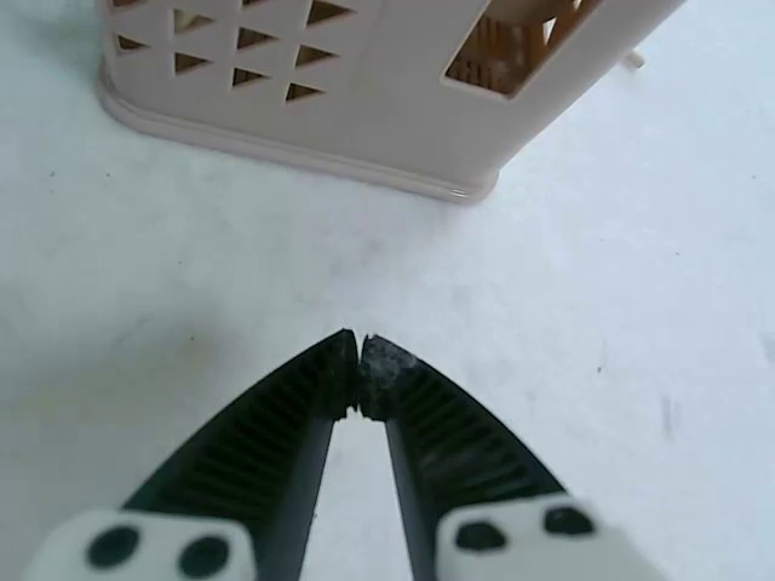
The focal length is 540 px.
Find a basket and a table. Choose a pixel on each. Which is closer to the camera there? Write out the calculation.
Basket: at (365, 109), depth ~ 17.1 cm
Table: at (630, 340), depth ~ 22.6 cm
Depths: 17.1 < 22.6
Closer to the camera: basket
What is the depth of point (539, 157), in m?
0.250
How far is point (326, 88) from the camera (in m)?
0.163
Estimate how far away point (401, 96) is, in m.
0.164
